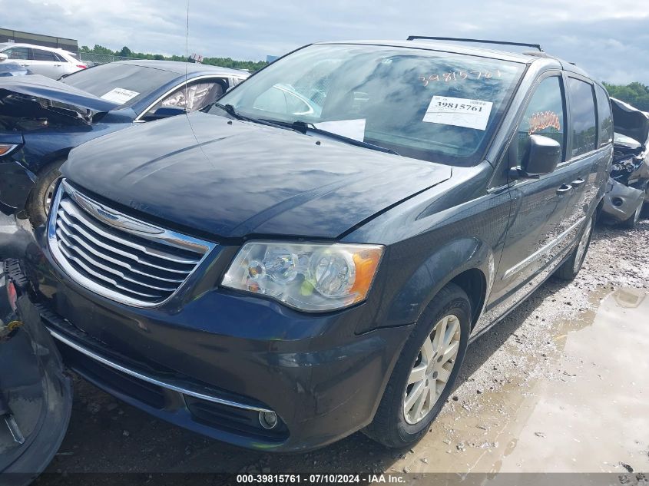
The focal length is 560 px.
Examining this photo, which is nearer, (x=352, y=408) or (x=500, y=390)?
(x=352, y=408)

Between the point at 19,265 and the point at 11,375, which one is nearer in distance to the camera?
the point at 11,375

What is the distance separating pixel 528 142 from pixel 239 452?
2067 millimetres

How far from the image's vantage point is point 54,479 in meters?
2.23

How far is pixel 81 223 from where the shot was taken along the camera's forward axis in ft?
7.50

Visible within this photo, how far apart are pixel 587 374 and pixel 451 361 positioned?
5.02 ft

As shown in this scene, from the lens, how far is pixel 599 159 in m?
4.53

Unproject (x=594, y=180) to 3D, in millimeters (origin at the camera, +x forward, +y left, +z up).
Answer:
(4500, -2190, 510)

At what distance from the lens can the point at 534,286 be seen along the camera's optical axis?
4.00m

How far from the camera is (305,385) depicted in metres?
1.90

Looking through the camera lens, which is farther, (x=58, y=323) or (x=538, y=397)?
(x=538, y=397)

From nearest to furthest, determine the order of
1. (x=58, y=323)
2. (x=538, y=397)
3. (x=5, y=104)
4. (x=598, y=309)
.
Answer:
(x=58, y=323) → (x=538, y=397) → (x=5, y=104) → (x=598, y=309)

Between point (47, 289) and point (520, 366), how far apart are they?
290 cm

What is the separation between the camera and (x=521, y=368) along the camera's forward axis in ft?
12.1

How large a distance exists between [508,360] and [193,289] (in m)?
2.60

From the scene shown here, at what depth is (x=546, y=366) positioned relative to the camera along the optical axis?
3777 millimetres

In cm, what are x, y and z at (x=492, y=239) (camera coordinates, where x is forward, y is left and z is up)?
(274, -83, 2)

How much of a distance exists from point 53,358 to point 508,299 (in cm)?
257

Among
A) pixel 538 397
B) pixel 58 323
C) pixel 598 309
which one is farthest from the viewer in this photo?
pixel 598 309

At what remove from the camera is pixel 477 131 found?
2.82 m

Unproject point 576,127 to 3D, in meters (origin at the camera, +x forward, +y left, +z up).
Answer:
(3.98, -1.80, 0.83)

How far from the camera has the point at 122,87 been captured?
5.43 metres

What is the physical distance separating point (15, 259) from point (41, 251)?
5.9 inches
